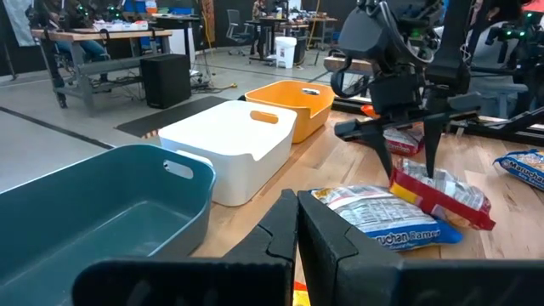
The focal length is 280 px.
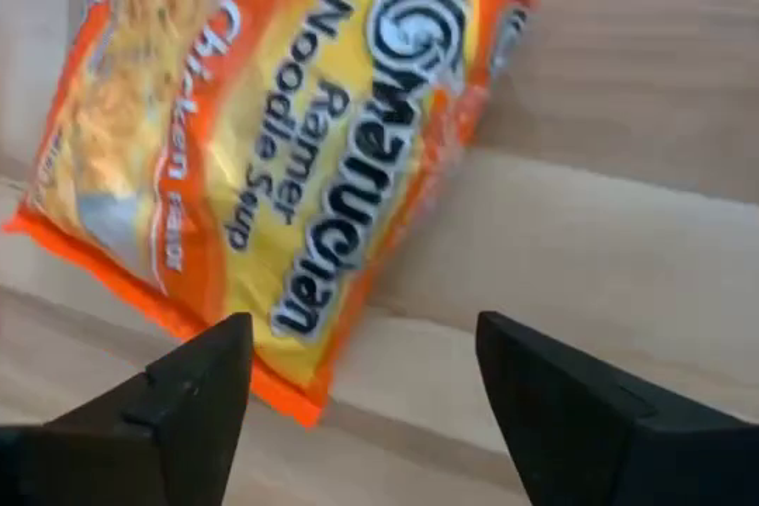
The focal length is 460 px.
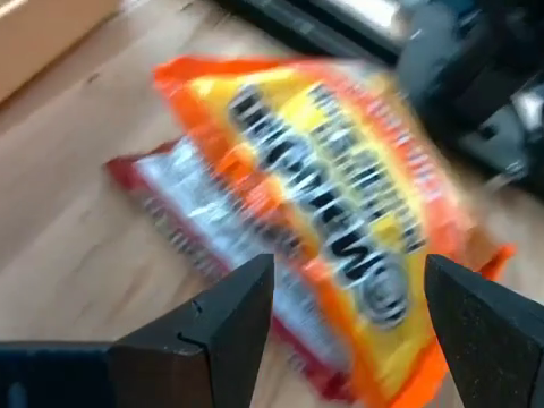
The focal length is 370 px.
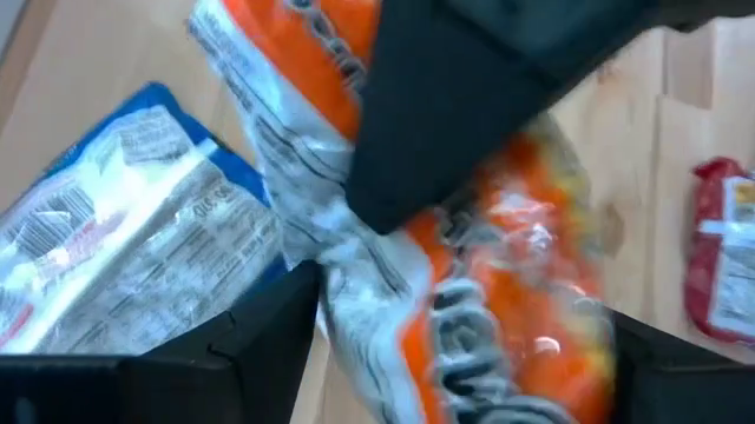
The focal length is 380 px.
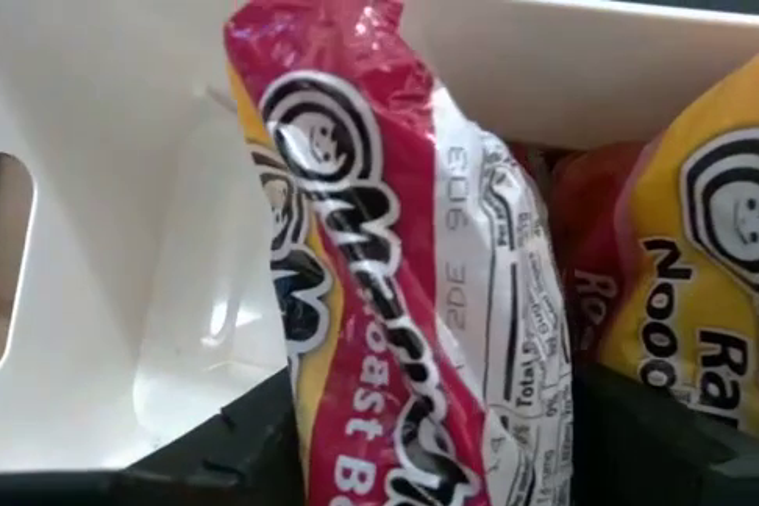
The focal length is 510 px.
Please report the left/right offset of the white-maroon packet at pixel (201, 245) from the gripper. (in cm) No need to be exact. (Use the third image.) Something like 6 cm to the left.
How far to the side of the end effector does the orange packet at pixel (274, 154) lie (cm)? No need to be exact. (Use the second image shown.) For the orange packet at pixel (274, 154): 2 cm to the left.
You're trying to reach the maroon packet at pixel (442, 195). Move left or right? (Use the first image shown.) My answer: right.
